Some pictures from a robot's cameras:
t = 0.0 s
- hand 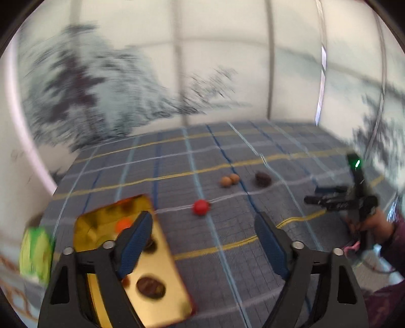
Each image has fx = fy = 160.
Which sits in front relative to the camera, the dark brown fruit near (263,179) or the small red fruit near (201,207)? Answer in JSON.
{"estimate": "small red fruit"}

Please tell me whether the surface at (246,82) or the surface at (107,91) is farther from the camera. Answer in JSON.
{"estimate": "surface at (246,82)"}

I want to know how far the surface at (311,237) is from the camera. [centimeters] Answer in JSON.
{"estimate_cm": 23.1}

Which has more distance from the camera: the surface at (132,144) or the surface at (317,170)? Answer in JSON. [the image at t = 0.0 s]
{"estimate": "surface at (132,144)"}

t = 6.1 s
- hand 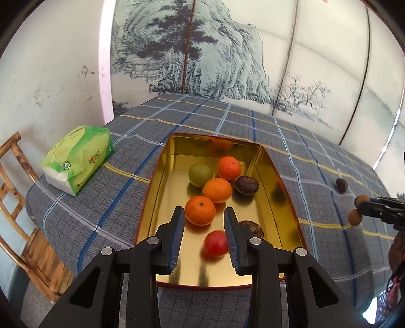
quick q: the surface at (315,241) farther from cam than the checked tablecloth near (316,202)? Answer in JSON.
{"estimate": false}

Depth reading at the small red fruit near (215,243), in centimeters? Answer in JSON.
{"estimate_cm": 15.3}

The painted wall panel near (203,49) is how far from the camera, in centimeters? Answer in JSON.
{"estimate_cm": 59.1}

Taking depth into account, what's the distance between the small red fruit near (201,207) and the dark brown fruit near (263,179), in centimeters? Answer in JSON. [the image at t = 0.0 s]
{"estimate_cm": 16.1}

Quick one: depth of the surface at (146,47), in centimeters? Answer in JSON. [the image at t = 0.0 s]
{"estimate_cm": 50.7}

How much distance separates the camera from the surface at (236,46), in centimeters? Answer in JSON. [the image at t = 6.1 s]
{"estimate_cm": 55.2}

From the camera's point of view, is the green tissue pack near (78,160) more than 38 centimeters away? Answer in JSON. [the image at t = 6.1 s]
{"estimate": false}

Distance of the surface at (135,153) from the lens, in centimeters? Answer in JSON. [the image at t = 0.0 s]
{"estimate_cm": 52.1}

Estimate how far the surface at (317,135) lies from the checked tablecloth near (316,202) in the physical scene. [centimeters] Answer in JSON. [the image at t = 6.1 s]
{"estimate_cm": 53.4}

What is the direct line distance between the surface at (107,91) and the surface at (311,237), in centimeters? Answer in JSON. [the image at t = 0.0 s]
{"estimate_cm": 90.6}

